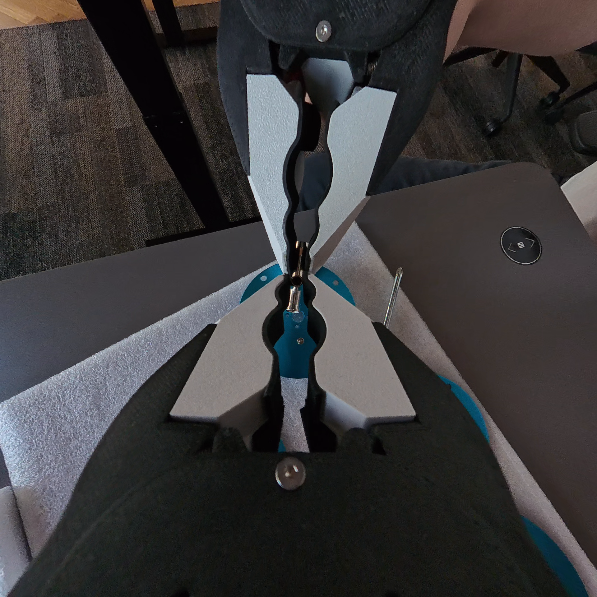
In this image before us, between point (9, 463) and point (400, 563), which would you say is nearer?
point (400, 563)

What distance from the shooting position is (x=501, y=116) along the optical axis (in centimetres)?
108.7

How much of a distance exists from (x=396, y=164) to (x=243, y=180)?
0.785 m

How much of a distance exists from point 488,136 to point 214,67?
51.34 inches

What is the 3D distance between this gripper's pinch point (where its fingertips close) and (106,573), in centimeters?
13.1

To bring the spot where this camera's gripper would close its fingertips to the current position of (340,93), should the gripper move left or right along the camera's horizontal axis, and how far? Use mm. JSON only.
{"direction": "right", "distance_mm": 21}

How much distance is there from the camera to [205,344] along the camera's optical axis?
86 millimetres

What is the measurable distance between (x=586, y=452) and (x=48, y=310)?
0.387 metres

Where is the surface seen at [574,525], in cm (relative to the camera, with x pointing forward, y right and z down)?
(16.0, 17.6, 14.5)

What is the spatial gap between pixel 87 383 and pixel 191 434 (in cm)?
15.7

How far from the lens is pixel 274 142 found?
0.120 meters

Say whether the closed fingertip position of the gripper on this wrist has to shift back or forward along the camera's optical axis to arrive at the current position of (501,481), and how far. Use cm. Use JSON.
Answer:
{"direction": "back", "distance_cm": 10.1}

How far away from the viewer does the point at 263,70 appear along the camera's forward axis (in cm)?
10.7

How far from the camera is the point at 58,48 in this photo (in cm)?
114.7

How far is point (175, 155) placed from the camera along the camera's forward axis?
1.801ft

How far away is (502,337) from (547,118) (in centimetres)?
166.9

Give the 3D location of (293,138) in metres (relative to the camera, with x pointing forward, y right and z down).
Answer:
(0.117, -0.002, -0.074)

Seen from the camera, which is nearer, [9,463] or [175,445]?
[175,445]

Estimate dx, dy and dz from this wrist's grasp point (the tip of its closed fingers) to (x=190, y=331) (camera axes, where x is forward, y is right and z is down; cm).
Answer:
(2.5, -7.6, 3.8)

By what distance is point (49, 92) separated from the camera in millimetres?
1087

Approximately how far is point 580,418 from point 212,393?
25.3 centimetres

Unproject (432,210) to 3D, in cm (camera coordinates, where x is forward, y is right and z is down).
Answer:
(21.4, 11.5, -7.5)

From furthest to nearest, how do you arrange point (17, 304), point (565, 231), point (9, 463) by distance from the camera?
point (565, 231) → point (17, 304) → point (9, 463)

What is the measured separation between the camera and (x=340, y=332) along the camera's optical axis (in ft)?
0.298

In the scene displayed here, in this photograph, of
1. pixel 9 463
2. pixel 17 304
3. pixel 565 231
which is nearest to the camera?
pixel 9 463

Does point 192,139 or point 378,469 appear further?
point 192,139

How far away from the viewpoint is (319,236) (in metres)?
0.139
